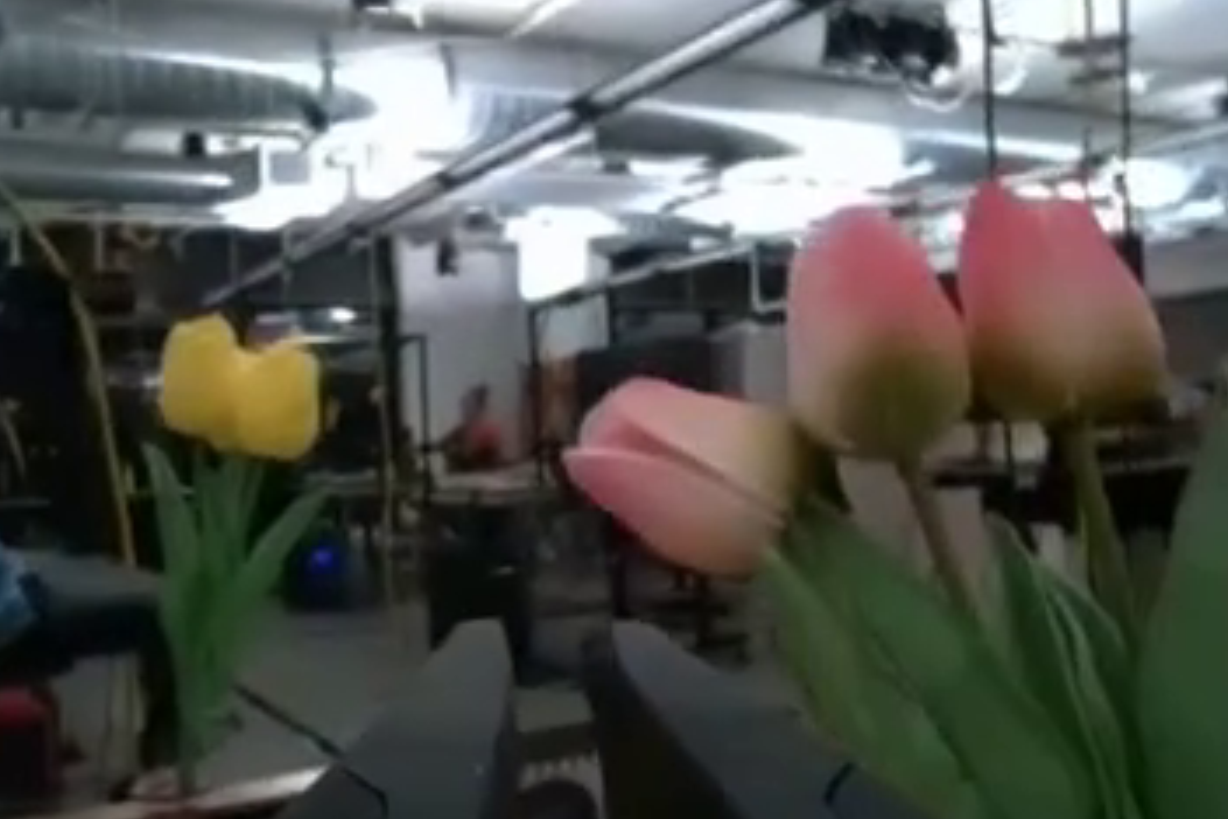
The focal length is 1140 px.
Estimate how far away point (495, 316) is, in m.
5.508
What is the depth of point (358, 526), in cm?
576.8
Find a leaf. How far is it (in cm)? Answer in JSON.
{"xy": [1187, 715], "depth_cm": 19.6}
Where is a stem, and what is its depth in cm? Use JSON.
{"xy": [907, 467], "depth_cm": 21.1}
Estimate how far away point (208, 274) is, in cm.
553.4
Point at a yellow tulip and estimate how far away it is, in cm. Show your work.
Location: (278, 383)
Edges: (276, 344), (276, 460)
Span in pixels = 460 - 344 = 116 px
Real span: about 4.9 cm
Depth = focal length * real span / span in pixels = 1140 * 4.9 / 116 = 48.2 cm
